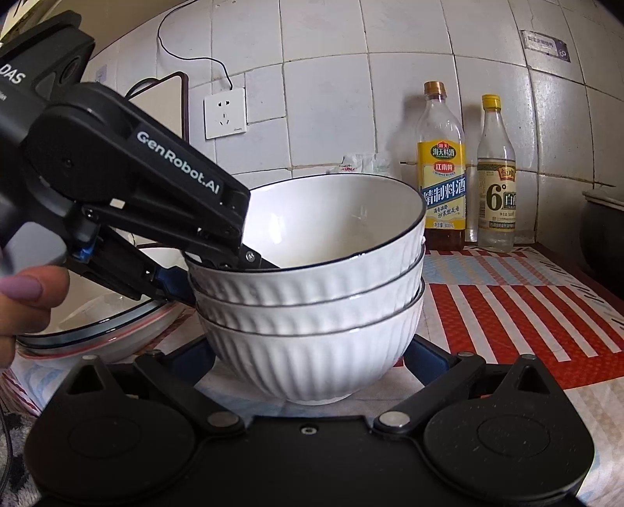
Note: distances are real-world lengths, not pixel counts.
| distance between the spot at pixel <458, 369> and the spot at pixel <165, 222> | 4.3in |
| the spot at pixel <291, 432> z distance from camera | 2.1in |
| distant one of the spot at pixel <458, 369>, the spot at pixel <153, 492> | The spot at pixel <458, 369> |
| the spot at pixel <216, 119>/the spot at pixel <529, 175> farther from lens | The spot at pixel <216, 119> |
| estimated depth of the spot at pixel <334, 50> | 15.6in |
